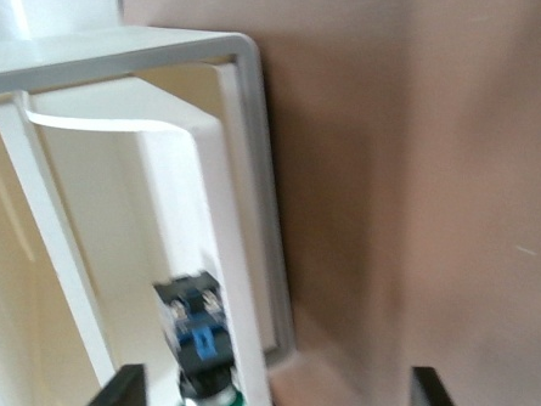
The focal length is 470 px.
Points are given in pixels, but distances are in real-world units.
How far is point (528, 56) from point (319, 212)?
7.0 inches

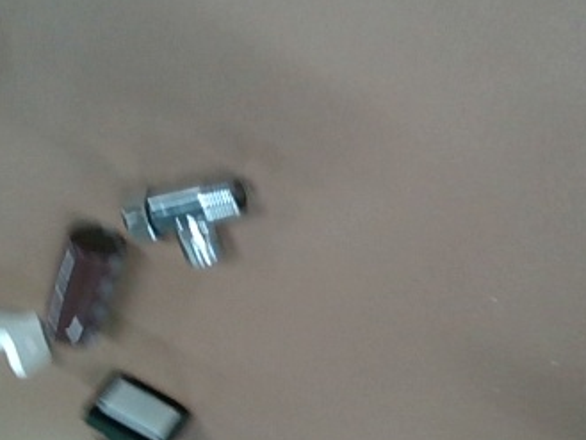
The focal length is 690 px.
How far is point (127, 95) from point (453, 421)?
9.0 inches

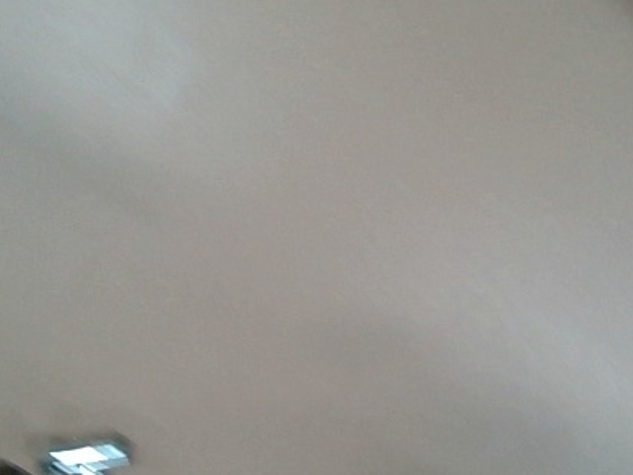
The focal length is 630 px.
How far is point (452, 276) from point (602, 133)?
5.9 inches

